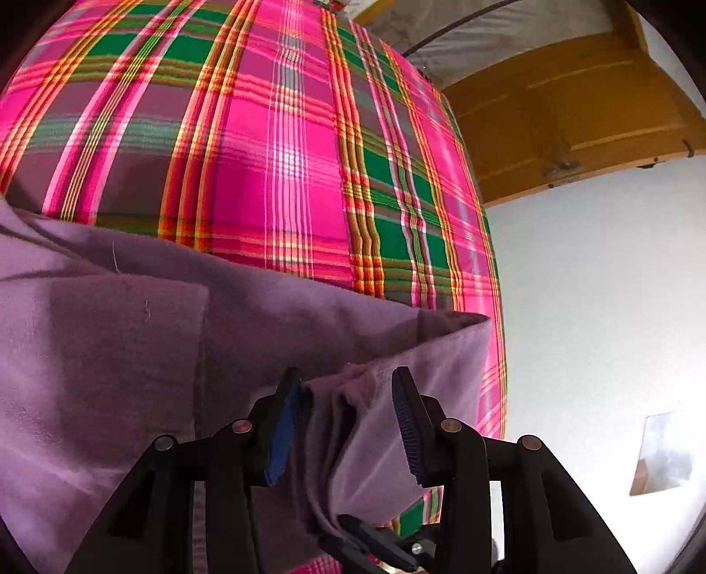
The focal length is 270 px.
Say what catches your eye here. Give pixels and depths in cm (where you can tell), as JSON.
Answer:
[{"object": "plaid bedsheet", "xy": [264, 154], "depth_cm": 15.4}, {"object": "purple garment", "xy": [132, 353], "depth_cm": 6.8}, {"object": "wooden door", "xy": [573, 118]}]

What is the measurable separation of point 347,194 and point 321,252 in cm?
5.9

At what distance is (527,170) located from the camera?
34.84 inches

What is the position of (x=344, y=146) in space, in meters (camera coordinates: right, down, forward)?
(-0.005, -0.136, 0.207)

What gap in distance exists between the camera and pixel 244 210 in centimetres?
14.2

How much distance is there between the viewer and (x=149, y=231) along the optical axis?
105mm

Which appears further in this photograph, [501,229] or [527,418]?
[501,229]

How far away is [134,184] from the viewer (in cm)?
9.8

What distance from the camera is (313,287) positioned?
14.9cm

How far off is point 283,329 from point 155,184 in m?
0.107

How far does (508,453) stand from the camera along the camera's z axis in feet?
0.220

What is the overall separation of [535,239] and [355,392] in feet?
4.327

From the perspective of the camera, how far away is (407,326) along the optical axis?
0.201m

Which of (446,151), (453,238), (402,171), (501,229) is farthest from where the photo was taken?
(501,229)

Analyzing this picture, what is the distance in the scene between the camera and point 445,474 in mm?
65

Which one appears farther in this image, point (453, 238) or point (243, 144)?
point (453, 238)

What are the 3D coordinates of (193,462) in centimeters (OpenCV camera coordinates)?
(-4.8, 4.8, 6.2)
